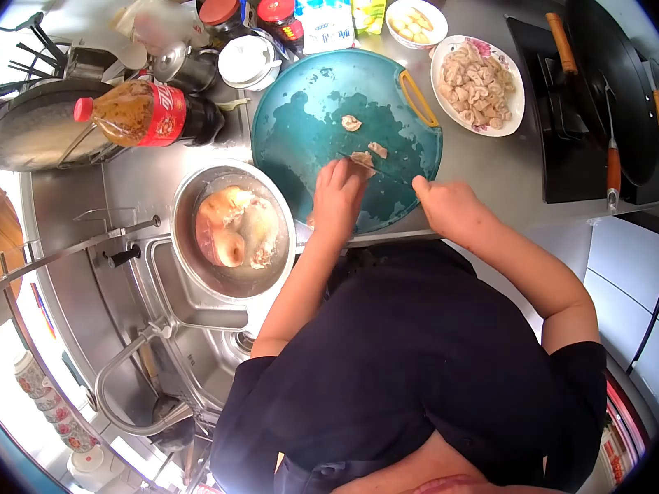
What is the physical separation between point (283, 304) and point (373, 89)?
405 millimetres

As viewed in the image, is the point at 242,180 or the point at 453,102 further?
the point at 242,180

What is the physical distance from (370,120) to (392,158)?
8.0 centimetres

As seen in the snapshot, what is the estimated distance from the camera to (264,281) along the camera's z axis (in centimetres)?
51.7

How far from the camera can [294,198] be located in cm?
47.4

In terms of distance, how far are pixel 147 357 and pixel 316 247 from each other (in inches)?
28.43

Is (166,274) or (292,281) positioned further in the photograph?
(166,274)

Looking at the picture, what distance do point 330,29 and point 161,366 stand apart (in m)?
1.099

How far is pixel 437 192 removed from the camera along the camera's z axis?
31.6 centimetres

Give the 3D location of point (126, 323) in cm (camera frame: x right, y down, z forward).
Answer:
(-65.4, 26.1, 59.7)

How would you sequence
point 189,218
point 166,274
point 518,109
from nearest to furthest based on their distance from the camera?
point 518,109 < point 189,218 < point 166,274

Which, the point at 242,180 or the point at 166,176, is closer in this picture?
the point at 242,180

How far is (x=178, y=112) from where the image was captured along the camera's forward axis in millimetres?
298

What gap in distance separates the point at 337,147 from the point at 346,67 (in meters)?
0.160

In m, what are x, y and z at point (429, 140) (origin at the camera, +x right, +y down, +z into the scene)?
(0.183, -0.192, 0.405)

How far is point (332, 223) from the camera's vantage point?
15.22 inches

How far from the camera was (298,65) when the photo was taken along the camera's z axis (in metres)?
0.393

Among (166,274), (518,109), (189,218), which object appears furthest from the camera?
(166,274)

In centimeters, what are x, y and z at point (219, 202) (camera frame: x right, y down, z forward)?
(-21.8, -8.7, 46.3)

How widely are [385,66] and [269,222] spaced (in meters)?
0.377

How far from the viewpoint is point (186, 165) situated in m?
0.501

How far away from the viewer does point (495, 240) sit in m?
0.279

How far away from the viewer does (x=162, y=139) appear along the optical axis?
0.988ft
